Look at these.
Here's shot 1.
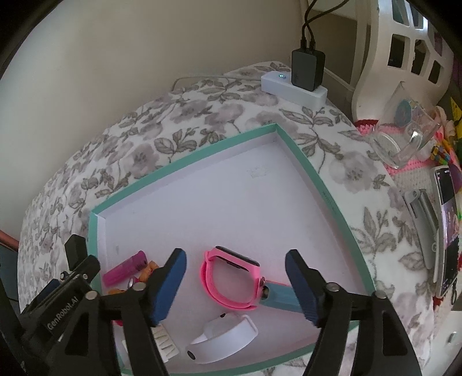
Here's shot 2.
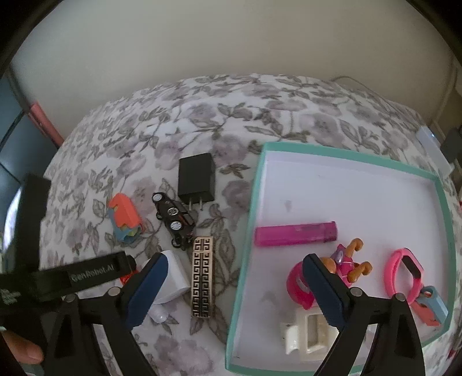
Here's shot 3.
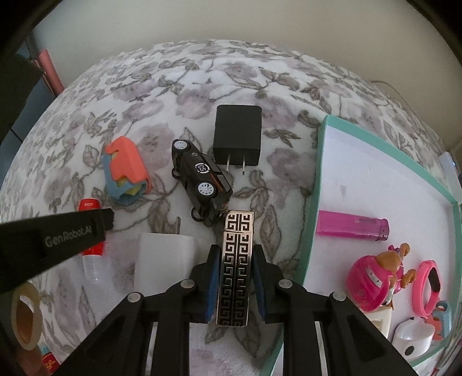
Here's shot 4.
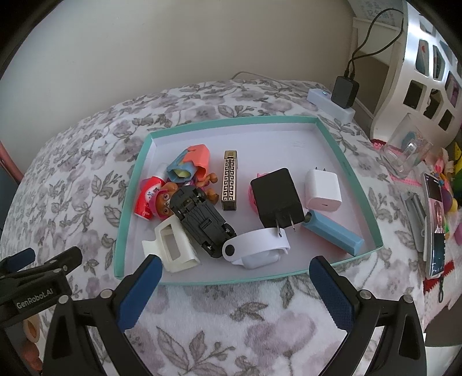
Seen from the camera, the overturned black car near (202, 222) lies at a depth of 164 millimetres.
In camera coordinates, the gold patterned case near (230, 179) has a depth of 206 millimetres.
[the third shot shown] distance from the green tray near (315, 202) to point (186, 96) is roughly 202 millimetres
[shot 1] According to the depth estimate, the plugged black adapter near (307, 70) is 189 millimetres from the camera.
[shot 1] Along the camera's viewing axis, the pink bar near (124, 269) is 178 millimetres out.
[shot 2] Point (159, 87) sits 415 millimetres from the camera.
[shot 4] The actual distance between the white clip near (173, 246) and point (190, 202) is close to 49 millimetres.
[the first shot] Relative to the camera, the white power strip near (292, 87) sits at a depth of 234 millimetres.
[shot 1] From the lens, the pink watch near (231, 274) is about 165 millimetres away.
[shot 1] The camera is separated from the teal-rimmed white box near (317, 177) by 162 millimetres.
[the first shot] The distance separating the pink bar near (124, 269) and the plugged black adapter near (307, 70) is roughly 368 millimetres.
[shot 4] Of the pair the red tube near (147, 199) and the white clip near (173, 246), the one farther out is the red tube.
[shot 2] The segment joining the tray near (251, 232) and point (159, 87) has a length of 509 millimetres.
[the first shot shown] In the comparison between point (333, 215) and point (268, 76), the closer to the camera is point (333, 215).
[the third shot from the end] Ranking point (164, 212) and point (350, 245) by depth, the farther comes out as point (164, 212).
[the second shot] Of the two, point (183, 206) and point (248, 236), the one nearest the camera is point (248, 236).
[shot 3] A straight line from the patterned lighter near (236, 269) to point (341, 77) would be 374 millimetres long.
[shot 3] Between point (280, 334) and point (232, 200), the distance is 112 millimetres.
